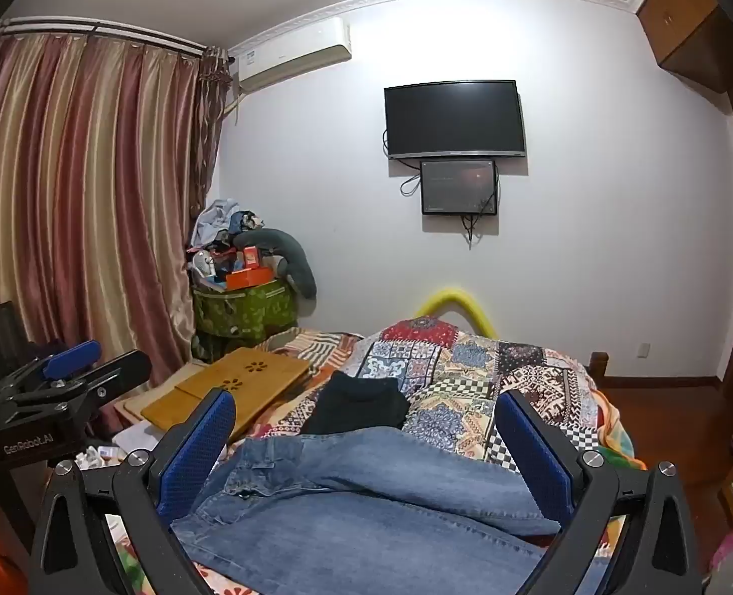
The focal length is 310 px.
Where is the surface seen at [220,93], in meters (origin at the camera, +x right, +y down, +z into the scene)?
(-1.106, -1.573, 1.795)

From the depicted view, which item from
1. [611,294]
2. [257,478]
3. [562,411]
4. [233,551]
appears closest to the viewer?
[233,551]

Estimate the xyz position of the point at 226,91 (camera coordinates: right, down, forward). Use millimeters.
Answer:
(-1090, -1632, 1854)

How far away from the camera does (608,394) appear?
4.372 ft

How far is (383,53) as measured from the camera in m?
1.449

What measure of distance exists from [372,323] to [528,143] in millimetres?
1397

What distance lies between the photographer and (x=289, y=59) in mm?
1523

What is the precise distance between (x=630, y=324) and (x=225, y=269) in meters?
2.490

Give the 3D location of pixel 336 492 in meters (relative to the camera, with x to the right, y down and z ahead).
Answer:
(-0.041, 0.269, 0.366)

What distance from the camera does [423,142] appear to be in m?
1.460

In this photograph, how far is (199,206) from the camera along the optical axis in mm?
1917

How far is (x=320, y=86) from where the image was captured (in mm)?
1644

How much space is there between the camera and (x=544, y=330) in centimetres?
153.2

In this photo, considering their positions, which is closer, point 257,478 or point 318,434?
point 257,478

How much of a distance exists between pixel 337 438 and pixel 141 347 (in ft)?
4.982

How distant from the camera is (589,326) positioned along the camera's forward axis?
142.0cm

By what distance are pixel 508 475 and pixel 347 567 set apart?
0.313 metres

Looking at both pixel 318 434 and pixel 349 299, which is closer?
pixel 318 434

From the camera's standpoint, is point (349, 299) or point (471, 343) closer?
point (471, 343)

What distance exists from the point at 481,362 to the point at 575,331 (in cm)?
106.4

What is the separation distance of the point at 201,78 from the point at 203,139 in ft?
1.693

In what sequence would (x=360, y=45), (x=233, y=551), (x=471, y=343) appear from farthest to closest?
(x=360, y=45) → (x=471, y=343) → (x=233, y=551)

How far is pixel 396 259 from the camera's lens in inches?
69.16
